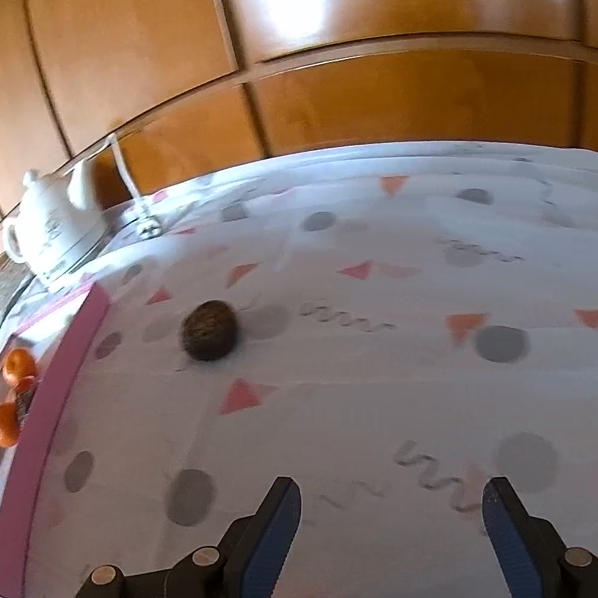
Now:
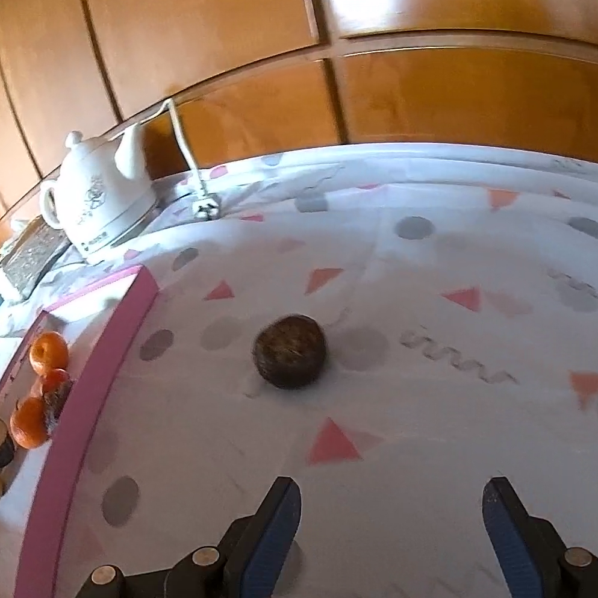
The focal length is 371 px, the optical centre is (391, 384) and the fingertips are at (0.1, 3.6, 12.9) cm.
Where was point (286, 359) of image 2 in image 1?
[202, 334]
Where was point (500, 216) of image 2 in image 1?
[396, 200]
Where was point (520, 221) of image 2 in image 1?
[414, 201]
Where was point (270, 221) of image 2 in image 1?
[201, 232]
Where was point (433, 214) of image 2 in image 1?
[336, 206]
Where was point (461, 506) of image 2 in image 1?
[344, 434]
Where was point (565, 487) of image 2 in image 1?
[439, 410]
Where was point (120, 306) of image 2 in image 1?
[76, 319]
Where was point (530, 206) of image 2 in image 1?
[423, 186]
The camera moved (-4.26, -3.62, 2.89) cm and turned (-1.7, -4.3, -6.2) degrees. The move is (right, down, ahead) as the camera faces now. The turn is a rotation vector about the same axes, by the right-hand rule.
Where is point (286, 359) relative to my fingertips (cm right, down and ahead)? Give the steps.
Same point in image 1: (202, 334)
Lens distortion: too large to triangulate
Estimated depth ≈ 18.7 cm
Right of the camera = (x - centre x) × depth / focal length = (286 - 391) × 18.7 / 371 = -5.3 cm
Down from the camera = (y - centre y) × depth / focal length = (359 - 384) × 18.7 / 371 = -1.3 cm
Offset = (right, down, depth) - fingertips = (-5.3, -1.3, 18.7) - (0.1, 3.6, 12.9) = (-5.4, -4.9, 5.8) cm
Between the fingers? no
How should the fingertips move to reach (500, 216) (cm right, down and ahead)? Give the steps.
Same point in image 1: (396, 200)
Lens distortion: too large to triangulate
Estimated depth ≈ 26.1 cm
Right of the camera ≈ 8.6 cm
Down from the camera ≈ -13.2 cm
Offset = (right, down, depth) - fingertips = (8.6, -13.2, 26.1) - (0.1, 3.6, 12.9) = (8.5, -16.8, 13.2) cm
Between the fingers? no
